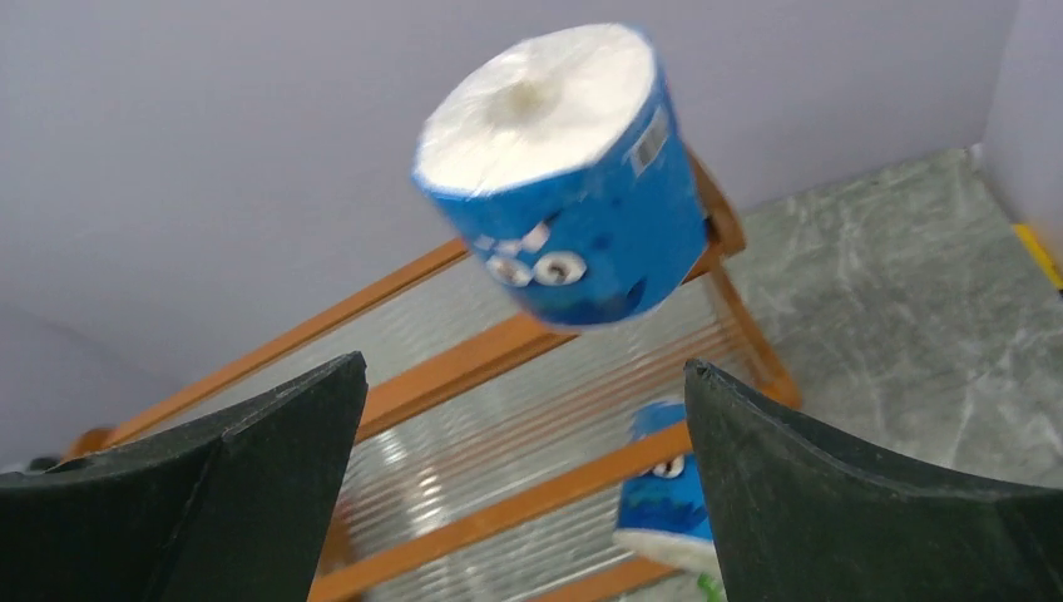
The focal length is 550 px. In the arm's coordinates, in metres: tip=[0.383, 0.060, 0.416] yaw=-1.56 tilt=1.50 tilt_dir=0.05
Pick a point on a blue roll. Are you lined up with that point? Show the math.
Blue roll: pixel (552, 168)
Going straight down, the gripper lands at: (753, 582)
Gap right in the picture: about 0.009 m (measured in the arm's xy plane; from this camera angle, the point appears left of the landing spot)
Gap up in the picture: about 0.080 m
Picture right, in the arm's axes = (cos(yaw), sin(yaw)) = (cos(-1.56), sin(-1.56)) = (0.011, -1.000)
Picture up, in the arm's axes = (-sin(yaw), cos(yaw)) = (1.000, 0.011)
Move = gap right * picture right + gap up * picture up = 0.009 * (0.011, -1.000) + 0.080 * (1.000, 0.011) = (0.080, -0.008) m
Goal = tip + move = (0.383, 0.060) + (0.080, -0.008) = (0.463, 0.052) m
Distance to move = sqrt(0.080^2 + (-0.008)^2) = 0.080 m
Lined up (within 0.02 m)? 0.080 >= 0.02, so no
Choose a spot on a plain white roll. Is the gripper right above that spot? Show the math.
Plain white roll: pixel (537, 113)
Going straight down, the gripper lands at: (753, 582)
Gap right in the picture: about 0.002 m
Gap up in the picture: about 0.115 m
Picture right, in the arm's axes = (cos(yaw), sin(yaw)) = (cos(-1.56), sin(-1.56)) = (0.011, -1.000)
Picture up, in the arm's axes = (-sin(yaw), cos(yaw)) = (1.000, 0.011)
Move = gap right * picture right + gap up * picture up = 0.002 * (0.011, -1.000) + 0.115 * (1.000, 0.011) = (0.115, -0.001) m
Goal = tip + move = (0.383, 0.060) + (0.115, -0.001) = (0.498, 0.059) m
Distance to move = sqrt(0.115^2 + (-0.001)^2) = 0.115 m
Lined up (within 0.02 m)? 0.115 >= 0.02, so no
